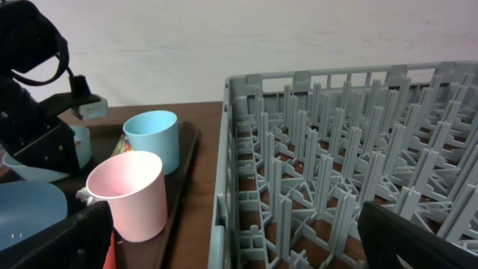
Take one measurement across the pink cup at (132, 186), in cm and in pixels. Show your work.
Real size ≈ 10.0 cm
Edges: (112, 158), (162, 228)
Apparent size = √((162 - 112)² + (228 - 158)²) = 86 px
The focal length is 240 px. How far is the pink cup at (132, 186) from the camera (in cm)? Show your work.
Depth = focal length × real size / apparent size = 240 × 10.0 / 86 = 27.9 cm
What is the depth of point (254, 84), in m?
0.477
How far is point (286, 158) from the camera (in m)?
0.391
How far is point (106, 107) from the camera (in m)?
0.368
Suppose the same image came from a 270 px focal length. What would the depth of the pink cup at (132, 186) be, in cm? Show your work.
Depth = focal length × real size / apparent size = 270 × 10.0 / 86 = 31.4 cm
